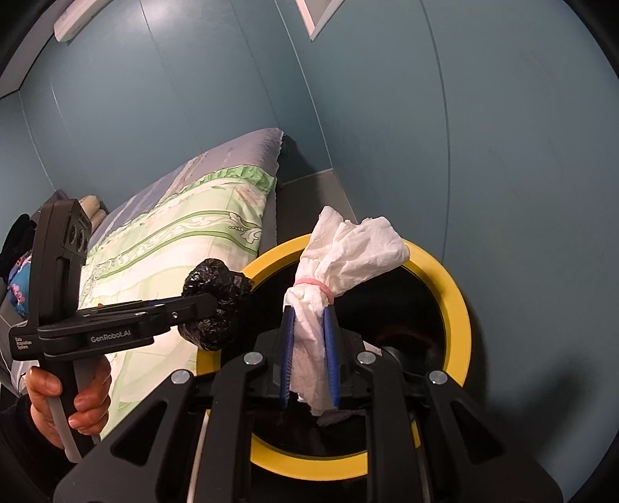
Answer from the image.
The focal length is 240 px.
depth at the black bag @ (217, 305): 17 centimeters
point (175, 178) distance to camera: 123 centimeters
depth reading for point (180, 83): 112 centimeters
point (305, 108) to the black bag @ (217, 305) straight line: 156 centimeters
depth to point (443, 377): 6 centimeters
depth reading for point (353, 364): 8 centimeters
